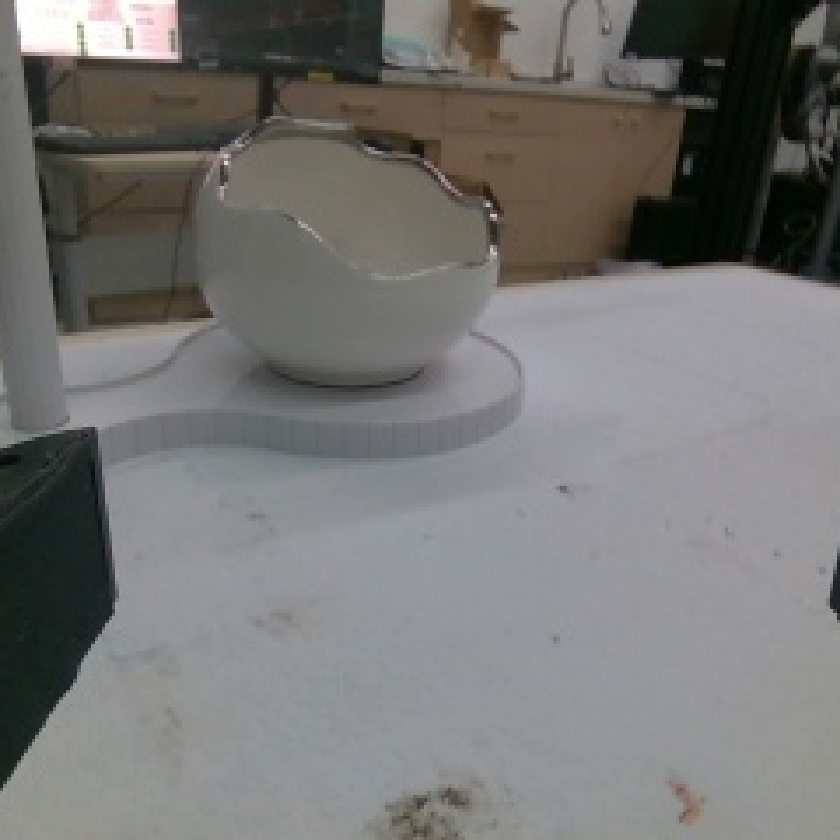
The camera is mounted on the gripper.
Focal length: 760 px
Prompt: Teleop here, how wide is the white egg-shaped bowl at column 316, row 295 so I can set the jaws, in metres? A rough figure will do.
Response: 0.13 metres.

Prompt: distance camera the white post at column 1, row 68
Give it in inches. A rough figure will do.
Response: 9 inches.

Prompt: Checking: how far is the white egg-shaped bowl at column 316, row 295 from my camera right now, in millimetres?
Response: 293 millimetres.

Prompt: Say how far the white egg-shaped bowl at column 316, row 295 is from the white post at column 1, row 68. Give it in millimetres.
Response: 125 millimetres.

